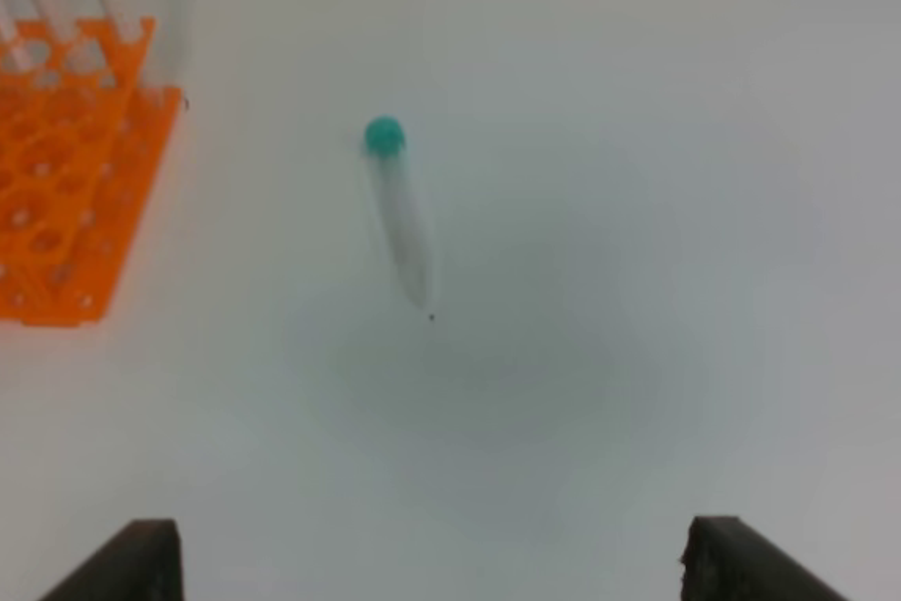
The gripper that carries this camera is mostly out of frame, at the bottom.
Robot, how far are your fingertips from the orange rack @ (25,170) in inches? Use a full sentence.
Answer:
The distance separating the orange rack from the fingertips is 16.0 inches.
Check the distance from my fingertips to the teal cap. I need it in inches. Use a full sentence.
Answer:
Distance from the claw tips to the teal cap is estimated at 16.3 inches.
